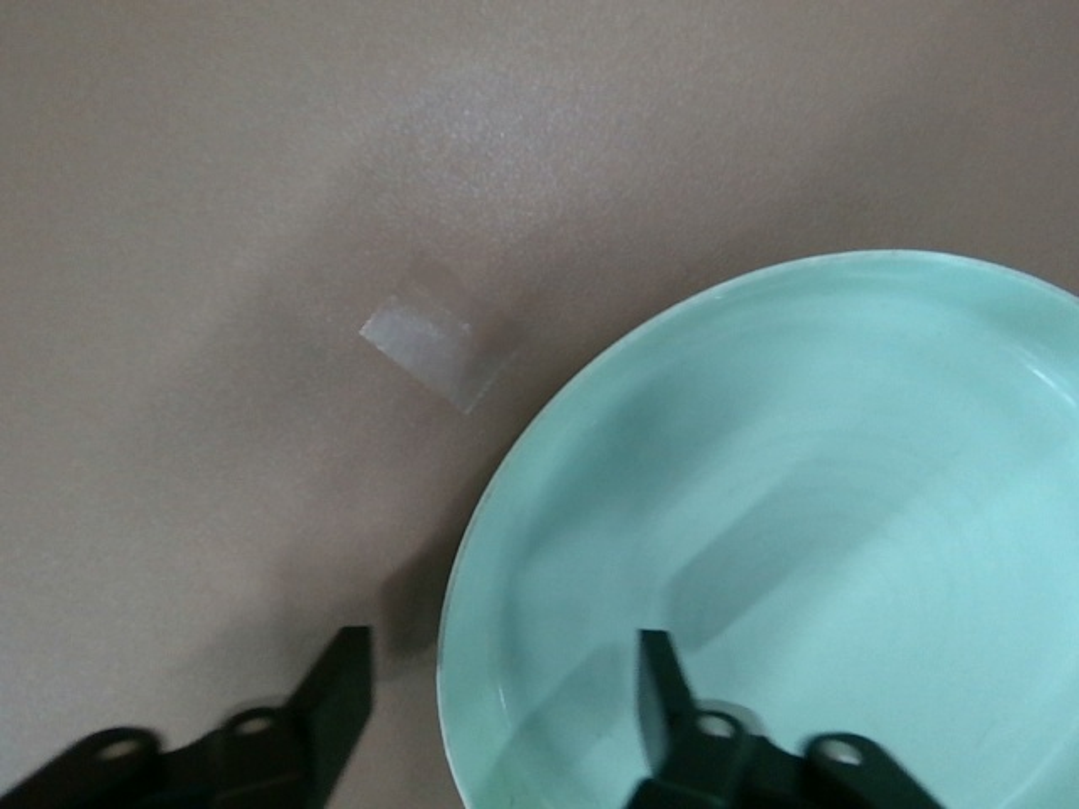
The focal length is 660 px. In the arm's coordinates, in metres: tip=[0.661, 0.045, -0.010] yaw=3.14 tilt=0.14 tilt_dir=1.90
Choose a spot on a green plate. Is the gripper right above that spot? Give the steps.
Green plate: pixel (793, 506)
Where the gripper would land: (503, 658)
Error right in the image ≈ 0.070 m
Error up in the image ≈ 0.040 m
Image right, in the arm's axes = (cos(yaw), sin(yaw)) = (cos(3.14), sin(3.14)) = (-1.000, 0.002)
Image up, in the arm's axes = (-sin(yaw), cos(yaw)) = (-0.002, -1.000)
Move = error right × image right + error up × image up = 0.070 × (-1.000, 0.002) + 0.040 × (-0.002, -1.000) = (-0.070, -0.040) m
Target = tip + move = (0.661, 0.045) + (-0.070, -0.040) = (0.591, 0.005) m
Distance to move = √((-0.070)² + (-0.040)²) = 0.081 m
Lined up (within 0.02 m)? 0.081 ≥ 0.02, so no
